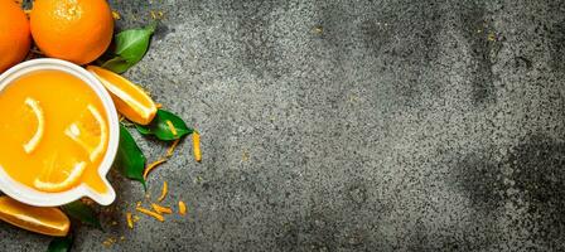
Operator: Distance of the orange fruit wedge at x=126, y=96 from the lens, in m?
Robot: 0.910 m
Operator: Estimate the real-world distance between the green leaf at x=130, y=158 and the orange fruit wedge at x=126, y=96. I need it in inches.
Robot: 2.5 in
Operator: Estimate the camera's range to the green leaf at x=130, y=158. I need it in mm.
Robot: 938 mm
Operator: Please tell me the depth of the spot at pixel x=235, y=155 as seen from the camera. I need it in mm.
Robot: 962 mm
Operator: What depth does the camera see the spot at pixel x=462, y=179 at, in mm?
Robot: 978 mm
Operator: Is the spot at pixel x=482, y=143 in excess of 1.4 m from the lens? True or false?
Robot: False
